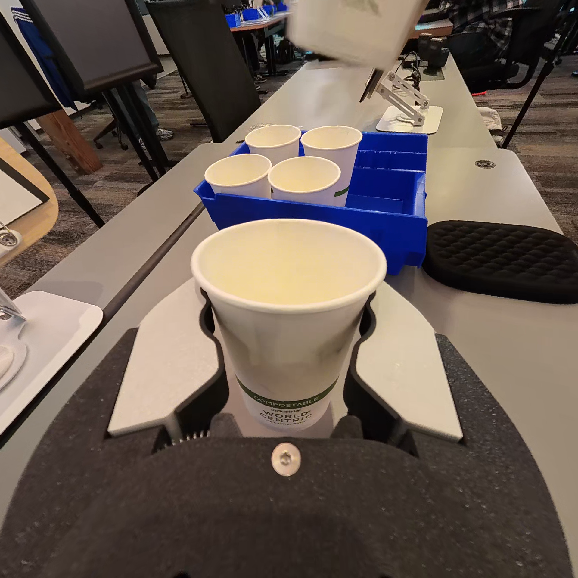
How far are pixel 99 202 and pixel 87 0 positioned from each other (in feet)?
6.17

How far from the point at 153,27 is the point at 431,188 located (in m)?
6.42

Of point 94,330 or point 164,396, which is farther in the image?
point 94,330

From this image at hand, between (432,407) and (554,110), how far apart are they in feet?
12.16

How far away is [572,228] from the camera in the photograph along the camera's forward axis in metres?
1.30

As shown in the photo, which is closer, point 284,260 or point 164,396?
point 164,396

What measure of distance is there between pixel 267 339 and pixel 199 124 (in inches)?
146.29

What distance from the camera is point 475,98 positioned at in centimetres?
272.0

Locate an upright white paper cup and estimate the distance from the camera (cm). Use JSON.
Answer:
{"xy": [287, 316], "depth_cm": 8.3}

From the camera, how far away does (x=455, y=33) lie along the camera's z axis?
4.575 feet

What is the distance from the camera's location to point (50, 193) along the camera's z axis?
25.3cm

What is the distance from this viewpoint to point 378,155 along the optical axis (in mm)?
396

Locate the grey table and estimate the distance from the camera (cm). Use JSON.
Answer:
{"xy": [488, 359], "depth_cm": 24.8}

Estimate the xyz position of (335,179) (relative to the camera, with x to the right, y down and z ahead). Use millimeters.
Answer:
(54, -126, 281)

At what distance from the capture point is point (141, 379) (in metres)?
0.07

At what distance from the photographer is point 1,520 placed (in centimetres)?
20.2

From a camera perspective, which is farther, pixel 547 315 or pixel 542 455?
pixel 547 315

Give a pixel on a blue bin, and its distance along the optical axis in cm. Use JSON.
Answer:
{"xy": [387, 200], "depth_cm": 43.3}

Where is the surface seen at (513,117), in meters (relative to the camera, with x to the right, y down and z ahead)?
(2.099, -1.603, 2.268)

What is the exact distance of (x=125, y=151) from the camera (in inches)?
105.70
